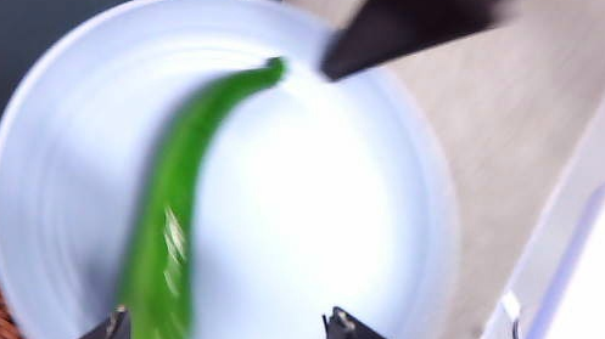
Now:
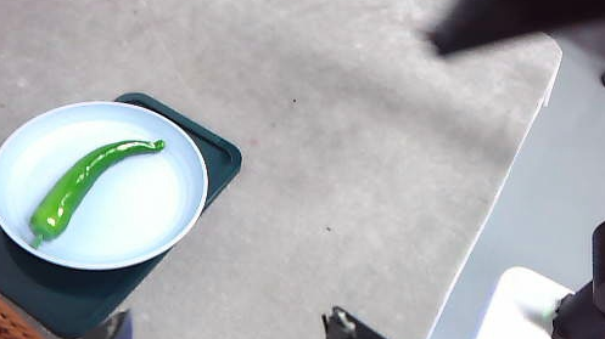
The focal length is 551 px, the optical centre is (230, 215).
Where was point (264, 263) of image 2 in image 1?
hidden
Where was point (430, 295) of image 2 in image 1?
[525, 210]
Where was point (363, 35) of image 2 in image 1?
out of view
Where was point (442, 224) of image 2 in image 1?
[548, 109]
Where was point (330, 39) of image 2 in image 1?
out of view
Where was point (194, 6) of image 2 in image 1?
out of view
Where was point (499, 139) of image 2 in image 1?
out of view
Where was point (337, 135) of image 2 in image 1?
out of view
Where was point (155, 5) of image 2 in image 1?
out of view
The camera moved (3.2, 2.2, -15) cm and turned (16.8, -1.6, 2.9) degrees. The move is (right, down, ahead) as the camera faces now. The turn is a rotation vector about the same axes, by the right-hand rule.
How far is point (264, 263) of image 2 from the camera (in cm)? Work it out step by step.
Match in image 1: hidden, so can't triangulate
Depth ~ 51.8 cm
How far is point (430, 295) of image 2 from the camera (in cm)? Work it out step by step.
Match in image 1: (525, 210)
Lens distortion: small
Corrected for the turn = (525, 210) rotated by (-16.8, 1.6, -2.9) degrees = (560, 361)
Shift in x = 560 - 430 = 130 px
Pixels from centre = 560 - 230 = 330 px
Depth = (focal length * move right - pixels from centre * move ahead) / shift = (551 * 3.2 - 330 * (-15)) / 130 = (1763.2 - (-4950)) / 130 = 6713.2 / 130 = 51.6 cm
